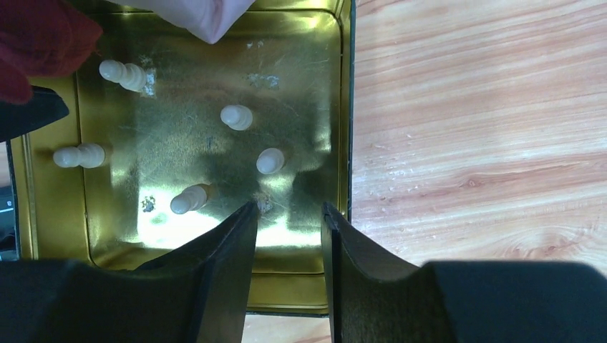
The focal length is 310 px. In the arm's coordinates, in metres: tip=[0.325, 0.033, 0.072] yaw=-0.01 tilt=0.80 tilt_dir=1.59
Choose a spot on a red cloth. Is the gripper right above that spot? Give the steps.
Red cloth: at (49, 35)
Spot straight below the gripper: (294, 194)
Error right in the picture ≈ -0.096 m
Error up in the picture ≈ 0.076 m
Picture right, in the arm's axes = (cos(yaw), sin(yaw)) = (cos(-0.01), sin(-0.01)) = (1.000, -0.010)
Picture up, in the arm's axes = (-sin(yaw), cos(yaw)) = (0.010, 1.000)
Move = error right × picture right + error up × picture up = -0.096 × (1.000, -0.010) + 0.076 × (0.010, 1.000) = (-0.095, 0.077) m
New position = tip + move = (0.325, 0.033) + (-0.095, 0.077) = (0.230, 0.110) m
Distance to move = √((-0.095)² + 0.077²) = 0.122 m
Lined up (within 0.02 m)? 0.122 ≥ 0.02, so no
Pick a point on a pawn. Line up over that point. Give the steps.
Pawn: at (125, 74)
Spot straight below the gripper: (294, 194)
Error right in the picture ≈ -0.098 m
Error up in the picture ≈ 0.073 m
Picture right, in the arm's axes = (cos(yaw), sin(yaw)) = (cos(-0.01), sin(-0.01)) = (1.000, -0.010)
Picture up, in the arm's axes = (-sin(yaw), cos(yaw)) = (0.010, 1.000)
Move = error right × picture right + error up × picture up = -0.098 × (1.000, -0.010) + 0.073 × (0.010, 1.000) = (-0.097, 0.074) m
New position = tip + move = (0.325, 0.033) + (-0.097, 0.074) = (0.228, 0.107) m
Distance to move = √((-0.097)² + 0.074²) = 0.122 m
Lined up to begin with (within 0.02 m)? 0.122 ≥ 0.02, so no
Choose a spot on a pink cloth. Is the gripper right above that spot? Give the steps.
Pink cloth: at (207, 17)
Spot straight below the gripper: (294, 194)
Error right in the picture ≈ -0.028 m
Error up in the picture ≈ 0.079 m
Picture right, in the arm's axes = (cos(yaw), sin(yaw)) = (cos(-0.01), sin(-0.01)) = (1.000, -0.010)
Picture up, in the arm's axes = (-sin(yaw), cos(yaw)) = (0.010, 1.000)
Move = error right × picture right + error up × picture up = -0.028 × (1.000, -0.010) + 0.079 × (0.010, 1.000) = (-0.027, 0.079) m
New position = tip + move = (0.325, 0.033) + (-0.027, 0.079) = (0.298, 0.112) m
Distance to move = √((-0.027)² + 0.079²) = 0.083 m
Lined up (within 0.02 m)? 0.083 ≥ 0.02, so no
